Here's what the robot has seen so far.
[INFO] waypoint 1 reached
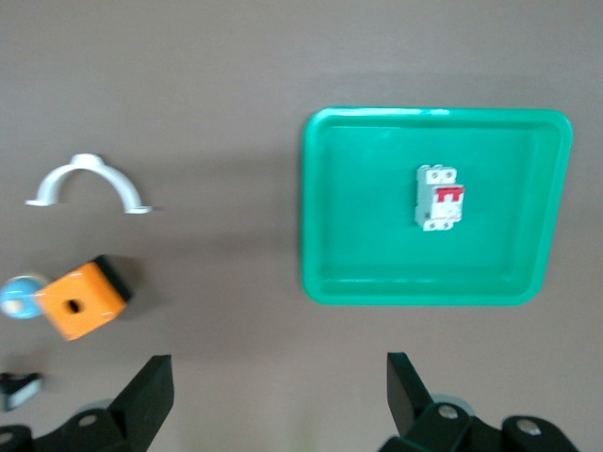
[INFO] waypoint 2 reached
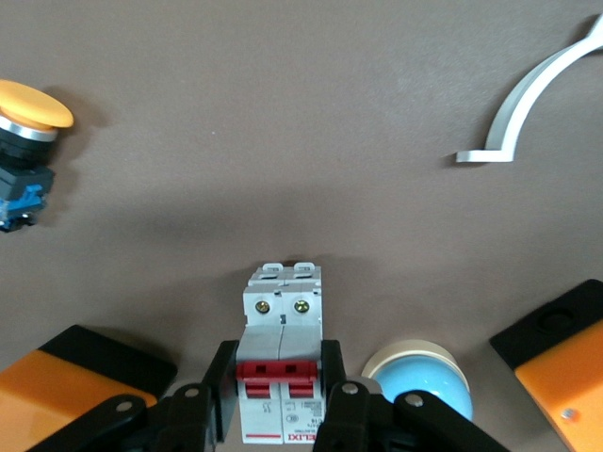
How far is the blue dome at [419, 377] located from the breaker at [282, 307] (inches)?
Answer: 3.6 inches
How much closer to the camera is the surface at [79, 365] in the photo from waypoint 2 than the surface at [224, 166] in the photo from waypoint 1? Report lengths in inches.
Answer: 10.8 inches
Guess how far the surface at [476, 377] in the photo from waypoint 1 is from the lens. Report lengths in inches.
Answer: 22.7 inches
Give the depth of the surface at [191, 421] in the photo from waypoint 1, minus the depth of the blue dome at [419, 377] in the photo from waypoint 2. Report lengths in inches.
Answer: 15.9 inches
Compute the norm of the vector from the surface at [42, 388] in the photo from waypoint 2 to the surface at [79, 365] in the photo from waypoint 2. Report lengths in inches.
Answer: 0.9 inches
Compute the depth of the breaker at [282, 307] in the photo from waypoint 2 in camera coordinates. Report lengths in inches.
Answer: 6.4 inches
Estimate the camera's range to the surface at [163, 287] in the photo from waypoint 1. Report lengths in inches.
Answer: 21.0 inches
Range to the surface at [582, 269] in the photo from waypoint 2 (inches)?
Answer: 8.2 inches
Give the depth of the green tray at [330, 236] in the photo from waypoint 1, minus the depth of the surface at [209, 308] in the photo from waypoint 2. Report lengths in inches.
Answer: 11.1 inches
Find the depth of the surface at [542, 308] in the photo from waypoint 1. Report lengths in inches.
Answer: 21.4 inches
